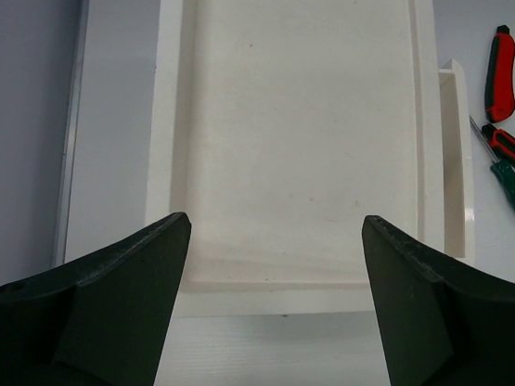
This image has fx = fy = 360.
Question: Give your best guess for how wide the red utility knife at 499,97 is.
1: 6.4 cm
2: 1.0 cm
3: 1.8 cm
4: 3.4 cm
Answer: 4: 3.4 cm

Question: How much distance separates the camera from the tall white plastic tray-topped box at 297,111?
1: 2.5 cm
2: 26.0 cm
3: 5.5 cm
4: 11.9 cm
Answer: 2: 26.0 cm

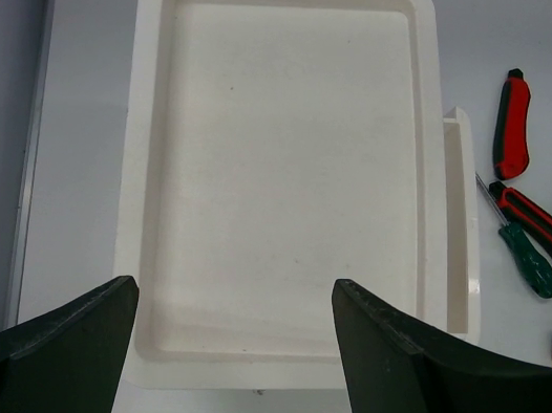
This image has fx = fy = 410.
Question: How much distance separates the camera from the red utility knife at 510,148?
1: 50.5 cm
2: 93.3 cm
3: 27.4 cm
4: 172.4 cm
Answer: 1: 50.5 cm

